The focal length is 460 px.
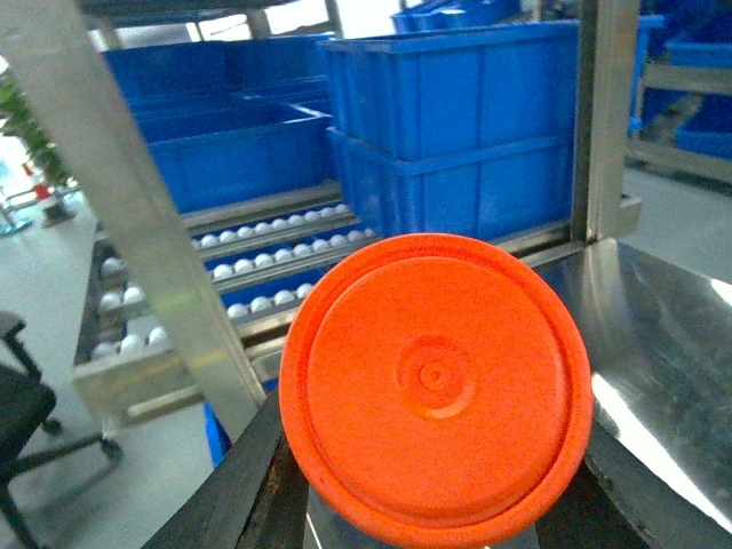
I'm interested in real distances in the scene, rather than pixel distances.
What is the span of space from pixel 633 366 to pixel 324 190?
2.435ft

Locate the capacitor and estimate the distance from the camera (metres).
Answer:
(435, 379), 0.068 metres

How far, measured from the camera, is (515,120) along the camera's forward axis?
0.688 metres

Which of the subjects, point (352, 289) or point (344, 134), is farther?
point (344, 134)

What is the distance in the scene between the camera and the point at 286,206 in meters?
1.000

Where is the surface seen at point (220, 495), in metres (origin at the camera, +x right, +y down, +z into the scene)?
(-0.022, 0.030, 0.065)

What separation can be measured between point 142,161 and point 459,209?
0.459m

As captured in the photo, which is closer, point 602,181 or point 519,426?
point 519,426

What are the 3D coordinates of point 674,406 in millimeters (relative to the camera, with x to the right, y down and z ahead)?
(318, 130, 487)

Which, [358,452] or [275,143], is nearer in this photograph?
[358,452]

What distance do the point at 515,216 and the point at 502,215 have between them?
0.090 ft

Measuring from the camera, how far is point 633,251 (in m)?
0.719

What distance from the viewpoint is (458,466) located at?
6.5cm

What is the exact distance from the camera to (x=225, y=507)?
0.063 m

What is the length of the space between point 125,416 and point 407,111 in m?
0.549

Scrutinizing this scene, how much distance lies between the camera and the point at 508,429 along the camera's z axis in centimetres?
6.6

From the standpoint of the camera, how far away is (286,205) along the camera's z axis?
1004 millimetres

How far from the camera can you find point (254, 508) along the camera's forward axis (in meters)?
0.062
